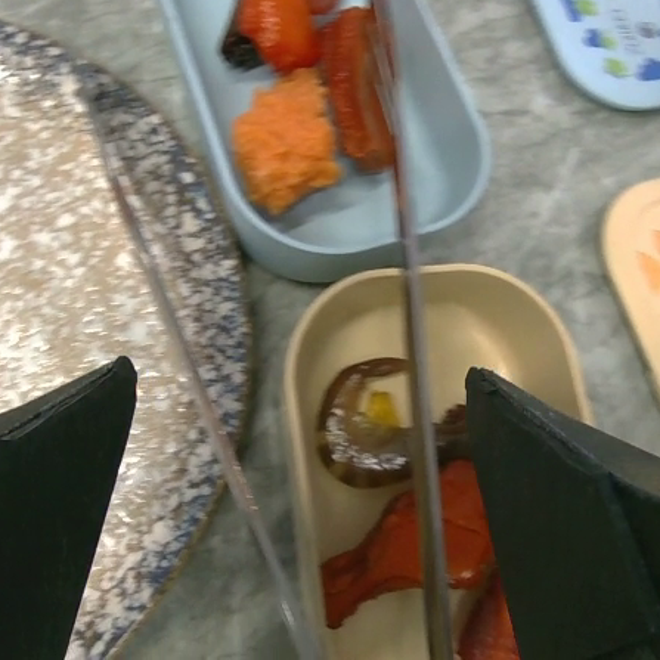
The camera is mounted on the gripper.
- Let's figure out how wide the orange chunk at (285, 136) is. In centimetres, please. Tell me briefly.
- The orange chunk at (285, 136) measures 3.7 cm across.
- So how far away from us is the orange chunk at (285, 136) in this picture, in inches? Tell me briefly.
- From the viewpoint of this photo, the orange chunk at (285, 136) is 8.3 in away.
